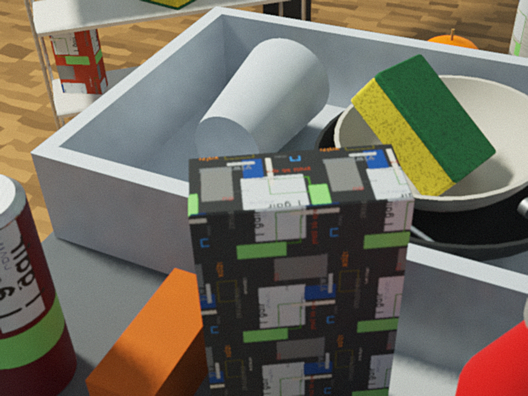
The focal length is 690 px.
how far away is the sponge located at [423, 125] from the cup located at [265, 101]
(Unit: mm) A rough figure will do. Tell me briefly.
About 124 mm.
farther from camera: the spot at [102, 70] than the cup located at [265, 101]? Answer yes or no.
Yes.
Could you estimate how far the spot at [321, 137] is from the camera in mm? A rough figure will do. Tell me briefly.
Roughly 511 mm.
